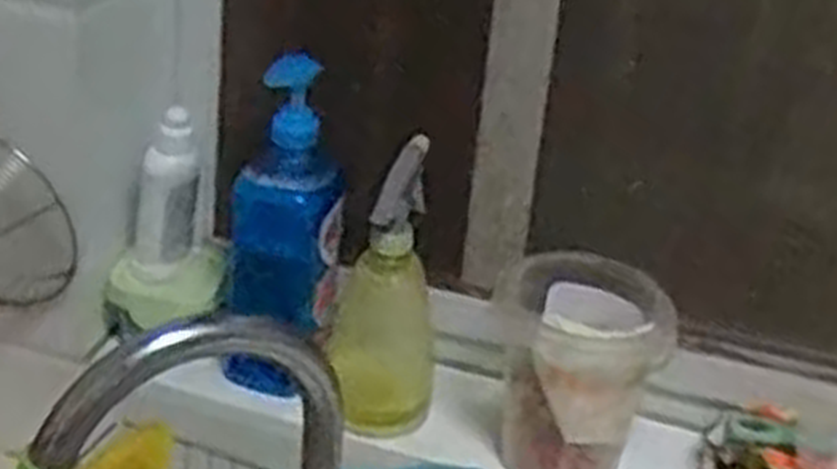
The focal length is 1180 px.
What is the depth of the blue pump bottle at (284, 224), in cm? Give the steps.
Endpoints: (298, 52), (275, 396)
True span ≈ 26.6 cm
Apparent span = √((298 - 275)² + (396 - 52)²) = 345 px
Depth = focal length · true span / apparent span = 1180 · 26.6 / 345 = 91.0 cm
